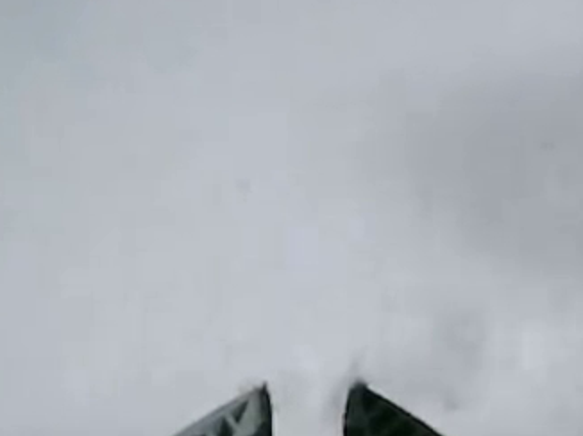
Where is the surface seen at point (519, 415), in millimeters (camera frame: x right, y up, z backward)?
(67, -58, -233)

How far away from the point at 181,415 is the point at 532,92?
0.582 ft

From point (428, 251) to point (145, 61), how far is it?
17.0cm

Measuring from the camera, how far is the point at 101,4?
40.7cm

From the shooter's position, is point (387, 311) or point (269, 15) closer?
point (387, 311)

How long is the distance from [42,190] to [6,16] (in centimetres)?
12.7

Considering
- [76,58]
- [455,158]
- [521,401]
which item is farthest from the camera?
[76,58]

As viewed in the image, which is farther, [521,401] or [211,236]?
[211,236]

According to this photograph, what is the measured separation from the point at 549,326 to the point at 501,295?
0.018m

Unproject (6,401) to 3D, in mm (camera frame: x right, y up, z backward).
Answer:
(-97, -63, -278)

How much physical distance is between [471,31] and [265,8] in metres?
0.097

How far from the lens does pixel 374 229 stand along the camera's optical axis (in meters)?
0.287

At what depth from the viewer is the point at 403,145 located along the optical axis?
308 millimetres

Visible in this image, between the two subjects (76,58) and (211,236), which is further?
(76,58)

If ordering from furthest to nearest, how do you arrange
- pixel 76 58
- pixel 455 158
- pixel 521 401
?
pixel 76 58 > pixel 455 158 > pixel 521 401

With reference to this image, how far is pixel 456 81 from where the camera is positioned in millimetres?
323

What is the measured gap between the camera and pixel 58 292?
0.990 ft

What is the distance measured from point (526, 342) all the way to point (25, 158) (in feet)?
0.731

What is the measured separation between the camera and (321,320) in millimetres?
268

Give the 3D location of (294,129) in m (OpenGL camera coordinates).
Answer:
(0.001, 0.035, -0.326)

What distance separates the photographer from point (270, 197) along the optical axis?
30.7cm

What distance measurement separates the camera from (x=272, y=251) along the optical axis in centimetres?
29.1

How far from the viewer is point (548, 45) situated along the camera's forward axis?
32.3cm
